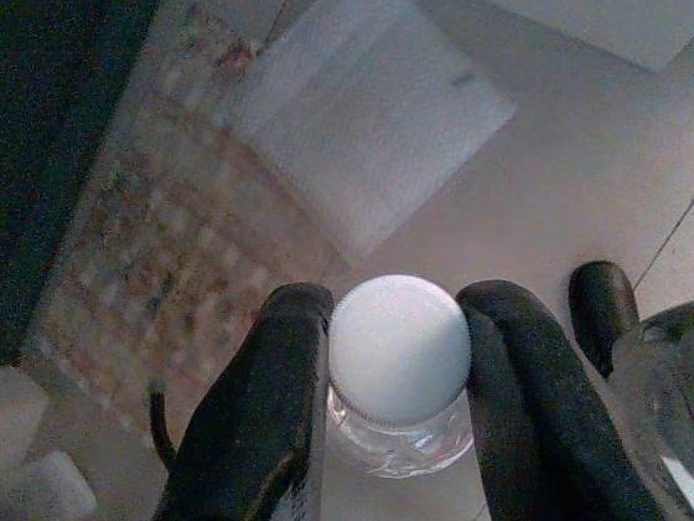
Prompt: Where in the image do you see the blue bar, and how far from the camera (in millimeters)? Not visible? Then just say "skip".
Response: skip

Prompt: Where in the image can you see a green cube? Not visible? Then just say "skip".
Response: skip

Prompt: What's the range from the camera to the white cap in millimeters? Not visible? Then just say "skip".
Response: 85

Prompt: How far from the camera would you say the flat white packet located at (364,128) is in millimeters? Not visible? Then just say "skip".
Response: 659

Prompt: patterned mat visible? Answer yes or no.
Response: yes

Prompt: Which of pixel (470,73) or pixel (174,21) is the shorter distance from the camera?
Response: pixel (470,73)

